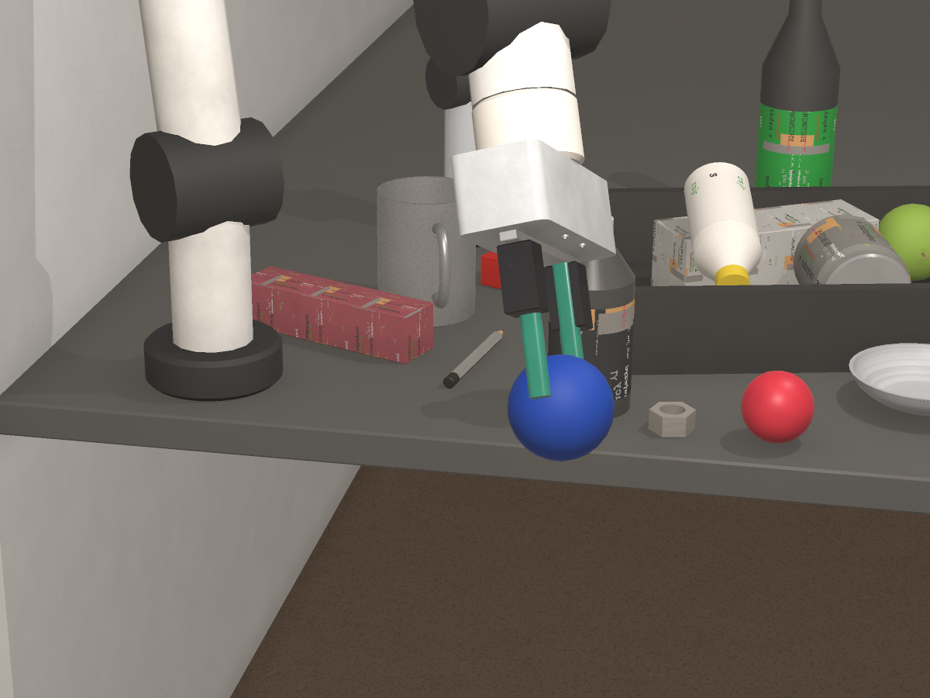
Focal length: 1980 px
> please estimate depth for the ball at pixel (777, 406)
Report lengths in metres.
1.51
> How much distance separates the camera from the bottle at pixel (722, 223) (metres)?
1.75
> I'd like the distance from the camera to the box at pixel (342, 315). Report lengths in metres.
1.71
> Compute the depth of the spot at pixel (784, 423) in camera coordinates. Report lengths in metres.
1.52
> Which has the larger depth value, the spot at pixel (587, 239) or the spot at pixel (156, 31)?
spot at pixel (156, 31)
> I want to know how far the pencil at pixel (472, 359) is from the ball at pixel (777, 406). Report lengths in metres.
0.29
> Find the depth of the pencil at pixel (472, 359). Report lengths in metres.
1.68
